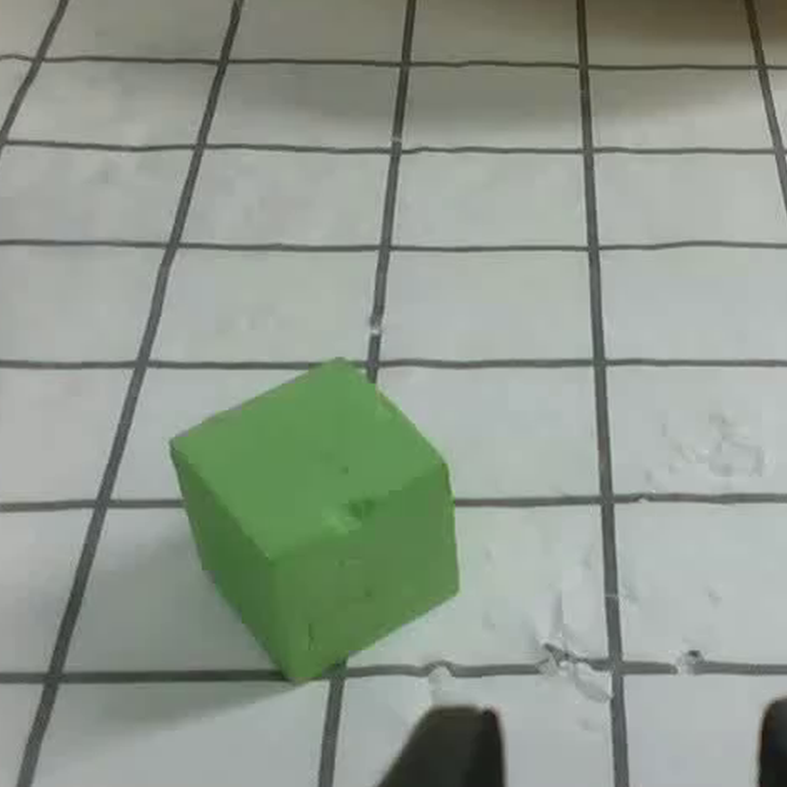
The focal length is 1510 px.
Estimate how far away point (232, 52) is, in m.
0.42
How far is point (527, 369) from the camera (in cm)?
32.5
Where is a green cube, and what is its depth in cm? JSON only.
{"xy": [315, 486], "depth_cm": 24.8}
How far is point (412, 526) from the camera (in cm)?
25.5
